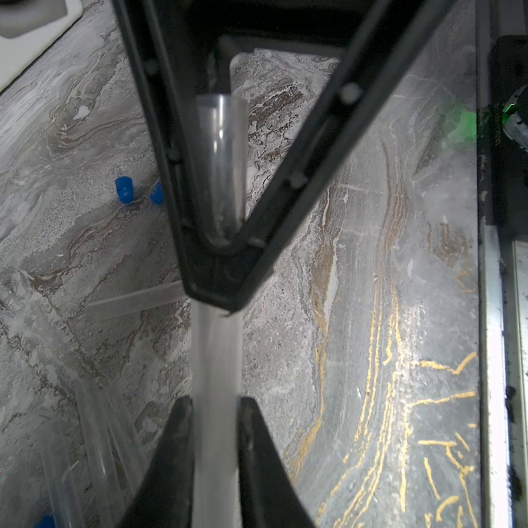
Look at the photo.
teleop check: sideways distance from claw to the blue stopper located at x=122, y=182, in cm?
9 centimeters left, approximately.
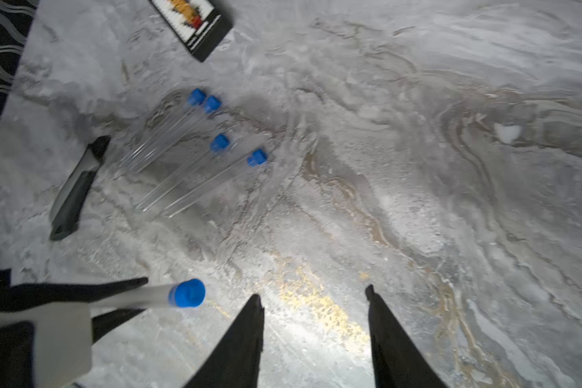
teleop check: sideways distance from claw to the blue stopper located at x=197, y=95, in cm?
16 centimeters left, approximately.
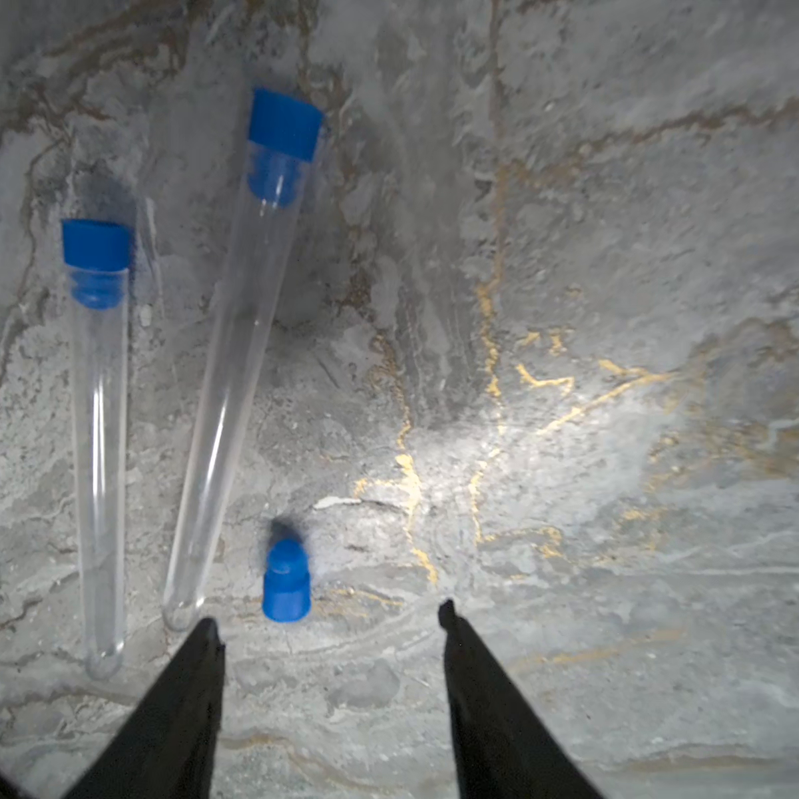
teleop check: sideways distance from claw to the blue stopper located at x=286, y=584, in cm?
2 centimeters left, approximately.
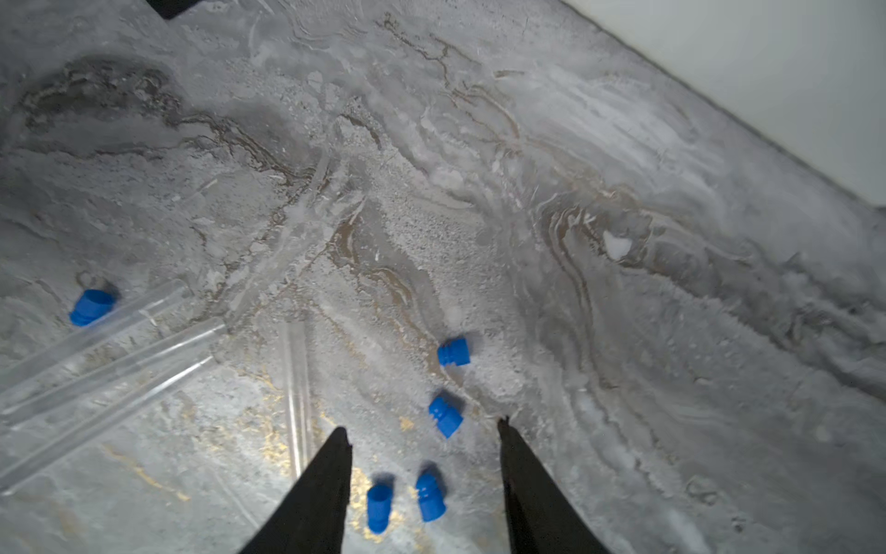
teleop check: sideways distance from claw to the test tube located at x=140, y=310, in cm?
20 centimeters left, approximately.
